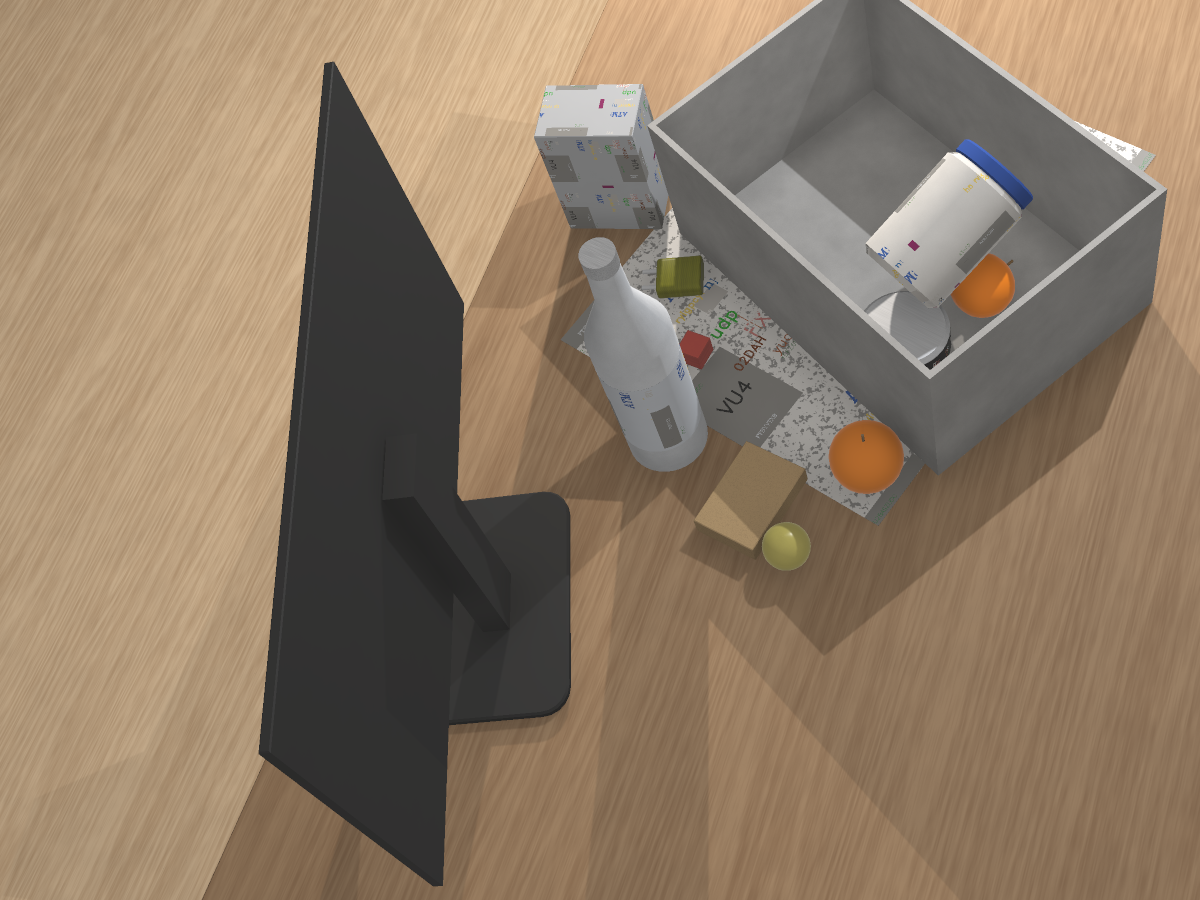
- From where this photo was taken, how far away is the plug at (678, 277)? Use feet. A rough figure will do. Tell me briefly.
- It's 5ft away.
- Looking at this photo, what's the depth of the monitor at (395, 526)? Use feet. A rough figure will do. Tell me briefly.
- 4ft, roughly.
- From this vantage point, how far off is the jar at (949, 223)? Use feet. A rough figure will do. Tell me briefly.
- About 5ft from the camera.
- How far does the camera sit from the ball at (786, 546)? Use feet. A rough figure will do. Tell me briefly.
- The camera is 5ft from the ball at (786, 546).
